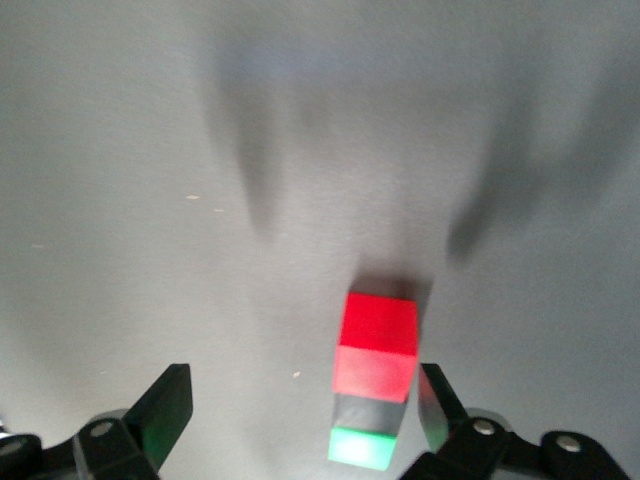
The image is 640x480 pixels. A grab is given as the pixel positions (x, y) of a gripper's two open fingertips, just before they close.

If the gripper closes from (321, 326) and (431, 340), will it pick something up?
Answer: Yes

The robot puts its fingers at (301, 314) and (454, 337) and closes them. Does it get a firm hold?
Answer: Yes

